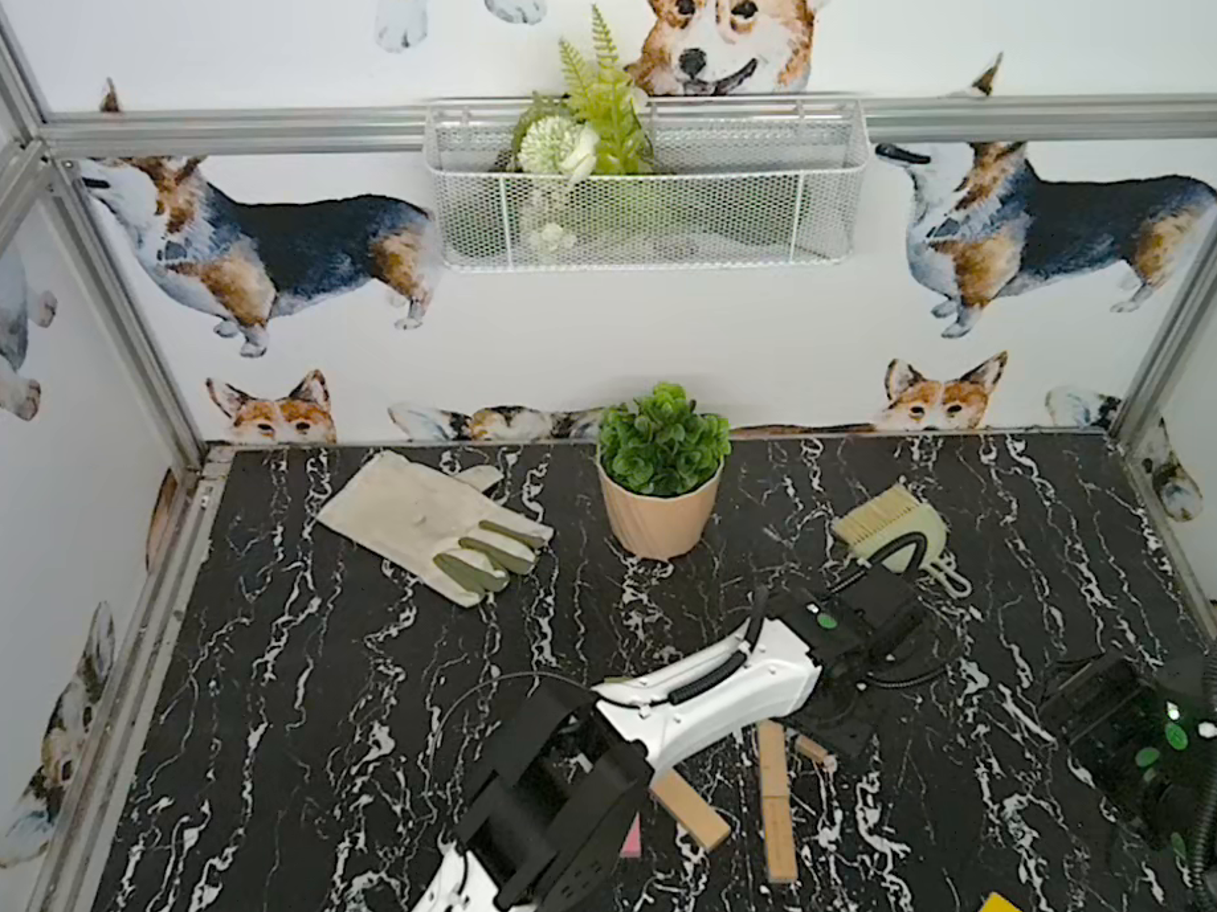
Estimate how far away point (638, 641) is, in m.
1.059
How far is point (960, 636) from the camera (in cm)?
105.7
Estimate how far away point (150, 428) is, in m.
1.201
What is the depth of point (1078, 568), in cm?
111.1
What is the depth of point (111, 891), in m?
0.888
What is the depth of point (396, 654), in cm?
104.2
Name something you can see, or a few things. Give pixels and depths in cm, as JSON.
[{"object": "fern and white flower", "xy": [591, 125], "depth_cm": 83.4}, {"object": "pink plant pot", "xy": [664, 530], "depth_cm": 106.3}, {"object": "green artificial potted plant", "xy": [664, 442], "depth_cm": 102.8}]
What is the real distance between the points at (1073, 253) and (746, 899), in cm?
77.0
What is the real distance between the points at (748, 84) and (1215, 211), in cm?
52.4
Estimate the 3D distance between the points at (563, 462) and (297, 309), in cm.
35.7
